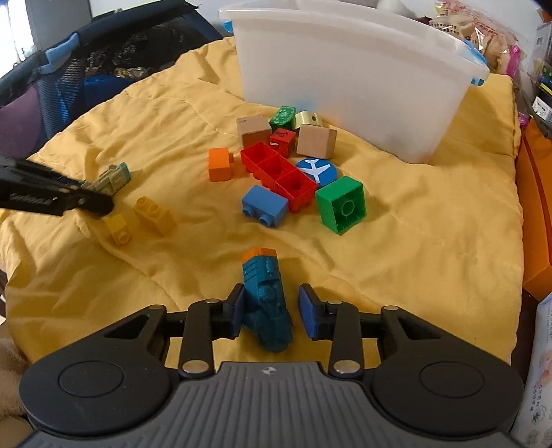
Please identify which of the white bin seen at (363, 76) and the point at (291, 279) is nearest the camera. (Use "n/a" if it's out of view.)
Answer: The point at (291, 279)
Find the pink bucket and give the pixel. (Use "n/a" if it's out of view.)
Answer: n/a
